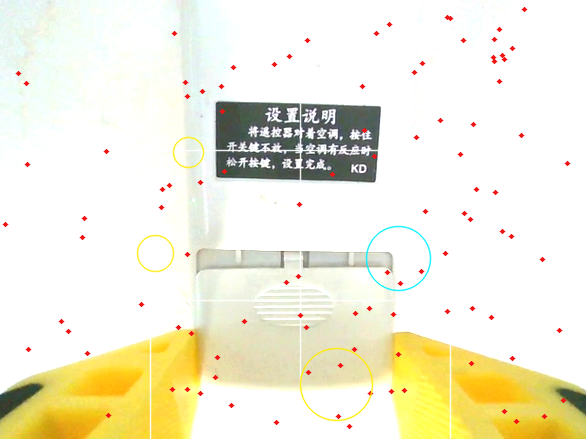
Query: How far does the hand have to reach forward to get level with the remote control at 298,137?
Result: Close to 1.1 cm.
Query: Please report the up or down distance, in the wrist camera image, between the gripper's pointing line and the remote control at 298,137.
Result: I'd say 5.3 cm up.
